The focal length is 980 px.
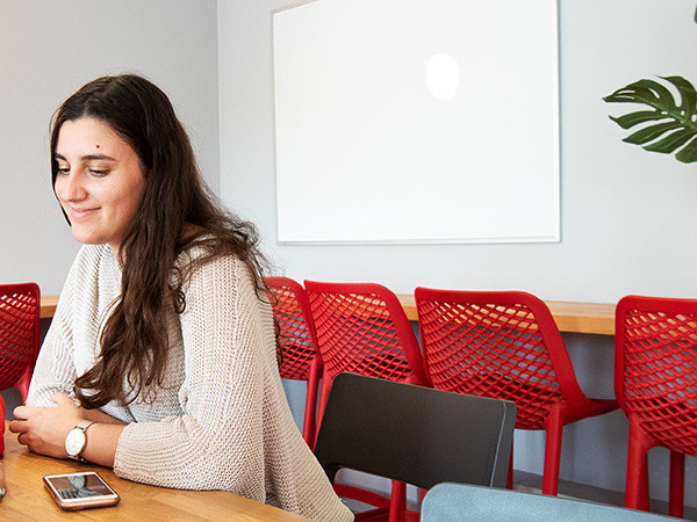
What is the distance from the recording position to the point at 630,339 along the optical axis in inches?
98.0

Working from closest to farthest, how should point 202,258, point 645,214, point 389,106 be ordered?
1. point 202,258
2. point 645,214
3. point 389,106

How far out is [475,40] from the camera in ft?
12.5

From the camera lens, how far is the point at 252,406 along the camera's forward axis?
1.23 meters

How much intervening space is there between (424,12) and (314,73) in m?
0.64

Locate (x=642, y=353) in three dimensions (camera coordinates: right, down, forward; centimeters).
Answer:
(71, 23, 248)

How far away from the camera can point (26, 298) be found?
3.14 meters

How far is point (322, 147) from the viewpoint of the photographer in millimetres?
4373

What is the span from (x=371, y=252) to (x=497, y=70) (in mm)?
945

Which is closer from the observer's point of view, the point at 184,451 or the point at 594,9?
the point at 184,451

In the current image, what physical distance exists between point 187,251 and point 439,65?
2.77 m

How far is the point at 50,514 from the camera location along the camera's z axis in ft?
3.30

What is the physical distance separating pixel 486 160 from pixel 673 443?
1547 millimetres

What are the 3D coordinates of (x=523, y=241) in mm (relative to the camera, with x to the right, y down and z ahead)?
(635, -71, 3691)

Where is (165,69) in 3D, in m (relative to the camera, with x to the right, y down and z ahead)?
(-0.88, -0.92, 4.61)

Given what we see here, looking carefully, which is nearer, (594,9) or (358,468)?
(358,468)

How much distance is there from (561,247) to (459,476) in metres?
2.24

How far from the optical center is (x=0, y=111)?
3.99 meters

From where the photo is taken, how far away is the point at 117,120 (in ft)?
4.26

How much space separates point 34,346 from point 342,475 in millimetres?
1368

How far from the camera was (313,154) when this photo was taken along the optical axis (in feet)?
14.5

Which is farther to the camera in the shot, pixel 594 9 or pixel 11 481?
pixel 594 9

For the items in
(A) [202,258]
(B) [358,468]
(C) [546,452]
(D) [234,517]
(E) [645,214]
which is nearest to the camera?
(D) [234,517]
